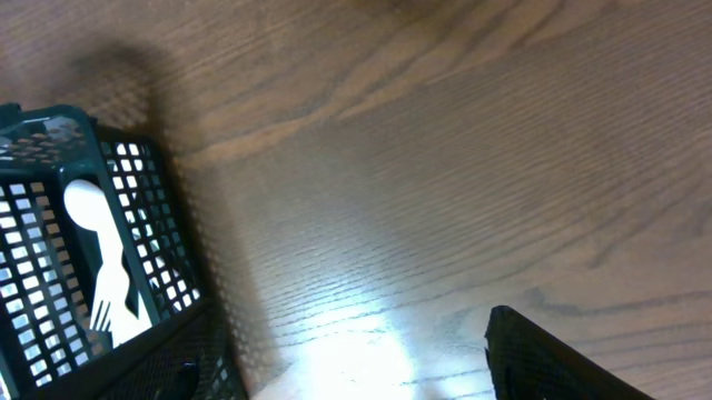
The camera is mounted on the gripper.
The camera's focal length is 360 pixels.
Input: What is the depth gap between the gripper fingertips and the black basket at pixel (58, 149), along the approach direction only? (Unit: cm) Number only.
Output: 19.5
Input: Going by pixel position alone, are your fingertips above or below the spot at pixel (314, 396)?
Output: above
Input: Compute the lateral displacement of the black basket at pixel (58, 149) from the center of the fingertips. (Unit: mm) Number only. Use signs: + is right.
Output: -230
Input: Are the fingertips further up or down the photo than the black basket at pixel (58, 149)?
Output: down
